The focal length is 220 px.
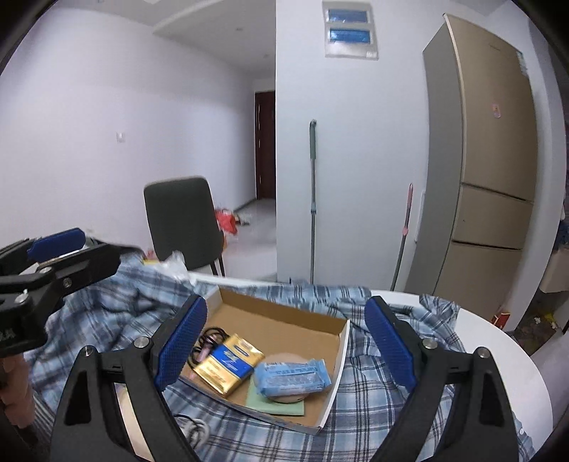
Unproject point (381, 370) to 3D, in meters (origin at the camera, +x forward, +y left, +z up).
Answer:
(0.255, -0.144, -0.197)

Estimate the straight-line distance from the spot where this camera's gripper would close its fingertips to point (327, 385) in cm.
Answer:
16.8

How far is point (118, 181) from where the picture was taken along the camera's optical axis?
138.1 cm

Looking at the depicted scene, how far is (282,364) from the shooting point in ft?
0.737

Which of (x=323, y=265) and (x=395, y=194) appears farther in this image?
(x=323, y=265)

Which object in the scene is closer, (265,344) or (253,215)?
(265,344)

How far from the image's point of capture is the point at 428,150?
1025mm

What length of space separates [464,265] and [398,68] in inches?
45.89

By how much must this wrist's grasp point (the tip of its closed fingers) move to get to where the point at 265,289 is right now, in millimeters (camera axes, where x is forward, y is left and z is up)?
(329, 39, -75)

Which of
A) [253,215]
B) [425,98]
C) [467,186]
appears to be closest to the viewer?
[467,186]

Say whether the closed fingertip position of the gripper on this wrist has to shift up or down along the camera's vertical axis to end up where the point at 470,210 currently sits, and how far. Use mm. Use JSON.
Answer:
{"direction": "up", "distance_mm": 151}

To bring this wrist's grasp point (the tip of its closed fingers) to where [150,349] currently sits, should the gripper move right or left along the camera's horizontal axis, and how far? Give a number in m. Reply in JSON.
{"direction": "left", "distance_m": 0.053}

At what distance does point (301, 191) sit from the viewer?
1.352 meters

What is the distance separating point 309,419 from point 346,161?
1.262 m

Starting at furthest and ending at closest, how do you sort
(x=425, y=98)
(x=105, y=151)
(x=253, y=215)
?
(x=253, y=215), (x=105, y=151), (x=425, y=98)

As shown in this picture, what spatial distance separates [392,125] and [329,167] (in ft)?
1.564

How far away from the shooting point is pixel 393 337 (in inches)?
3.07

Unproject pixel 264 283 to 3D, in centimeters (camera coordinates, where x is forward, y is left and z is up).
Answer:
(48.2, 4.3, -10.4)

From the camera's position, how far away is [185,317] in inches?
3.53

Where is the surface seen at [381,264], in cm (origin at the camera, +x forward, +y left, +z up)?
(136.8, -66.5, -18.4)

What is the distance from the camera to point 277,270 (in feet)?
5.283

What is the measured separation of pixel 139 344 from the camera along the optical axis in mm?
66

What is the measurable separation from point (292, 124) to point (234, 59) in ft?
7.748

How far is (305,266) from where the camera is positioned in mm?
1533

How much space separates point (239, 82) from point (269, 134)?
1163mm

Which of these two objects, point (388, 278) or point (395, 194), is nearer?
point (395, 194)

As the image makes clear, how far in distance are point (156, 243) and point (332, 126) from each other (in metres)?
1.196
